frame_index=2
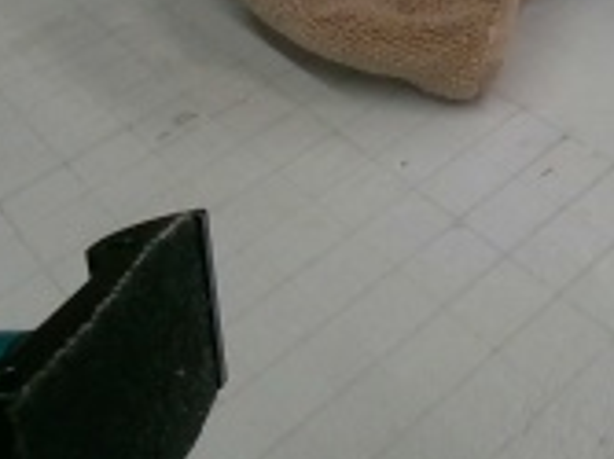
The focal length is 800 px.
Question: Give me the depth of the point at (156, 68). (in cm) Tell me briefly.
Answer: Looks like 31.1 cm.

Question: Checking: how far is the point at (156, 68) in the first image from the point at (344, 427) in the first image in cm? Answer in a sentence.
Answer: It's about 17.2 cm.

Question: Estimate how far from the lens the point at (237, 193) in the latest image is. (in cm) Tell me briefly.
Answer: About 25.5 cm.

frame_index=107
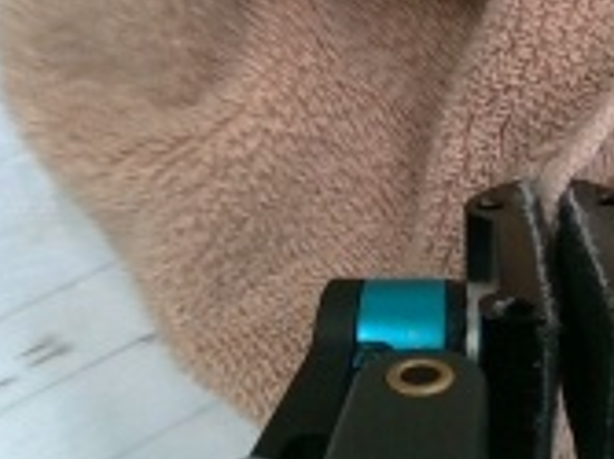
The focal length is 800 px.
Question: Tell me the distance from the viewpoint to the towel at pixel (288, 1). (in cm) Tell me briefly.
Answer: Maybe 14.5 cm.

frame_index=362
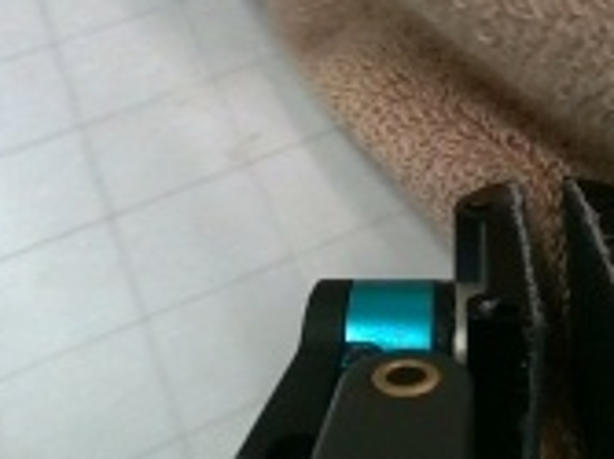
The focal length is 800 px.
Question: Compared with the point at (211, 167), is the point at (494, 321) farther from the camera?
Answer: Nope

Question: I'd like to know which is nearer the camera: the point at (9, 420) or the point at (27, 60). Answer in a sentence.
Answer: The point at (9, 420) is closer.

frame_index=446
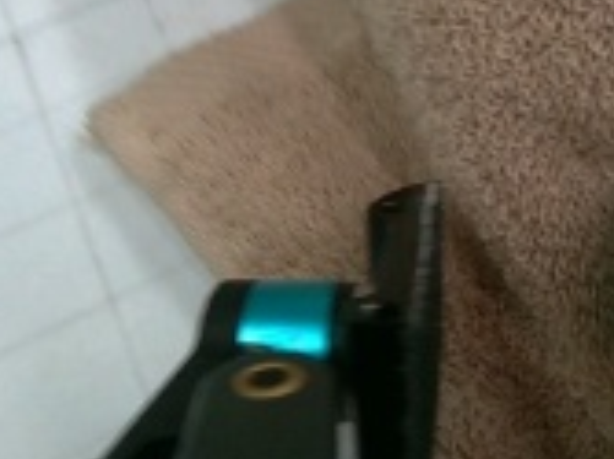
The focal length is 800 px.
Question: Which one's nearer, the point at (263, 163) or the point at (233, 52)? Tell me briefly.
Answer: the point at (263, 163)

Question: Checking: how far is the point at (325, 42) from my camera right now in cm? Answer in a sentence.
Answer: The camera is 13.4 cm from the point at (325, 42).

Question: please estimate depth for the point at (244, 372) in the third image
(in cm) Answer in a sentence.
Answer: It's about 12.3 cm away.

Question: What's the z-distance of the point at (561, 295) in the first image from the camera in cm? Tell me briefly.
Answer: 20.1 cm.

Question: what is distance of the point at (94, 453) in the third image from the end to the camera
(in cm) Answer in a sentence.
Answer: I'd say 15.9 cm.

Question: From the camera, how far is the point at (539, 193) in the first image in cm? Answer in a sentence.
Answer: Its depth is about 22.7 cm.

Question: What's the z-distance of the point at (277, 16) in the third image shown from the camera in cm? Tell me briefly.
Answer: 14.7 cm.

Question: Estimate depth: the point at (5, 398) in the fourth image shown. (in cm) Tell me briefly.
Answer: Roughly 12.6 cm.

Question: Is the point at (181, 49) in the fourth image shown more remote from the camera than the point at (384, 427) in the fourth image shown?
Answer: Yep

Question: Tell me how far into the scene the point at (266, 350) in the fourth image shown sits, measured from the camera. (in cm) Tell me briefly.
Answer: 7.7 cm.

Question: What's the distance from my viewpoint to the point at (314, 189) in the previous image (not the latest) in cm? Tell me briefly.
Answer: 13.5 cm or so.

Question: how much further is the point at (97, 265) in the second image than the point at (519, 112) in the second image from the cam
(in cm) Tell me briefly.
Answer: Around 6.2 cm, I think.

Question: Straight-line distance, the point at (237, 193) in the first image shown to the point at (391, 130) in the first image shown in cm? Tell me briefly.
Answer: Best guess: 5.3 cm.

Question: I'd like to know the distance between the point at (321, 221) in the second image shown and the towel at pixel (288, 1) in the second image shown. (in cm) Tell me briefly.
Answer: Estimated: 4.0 cm.

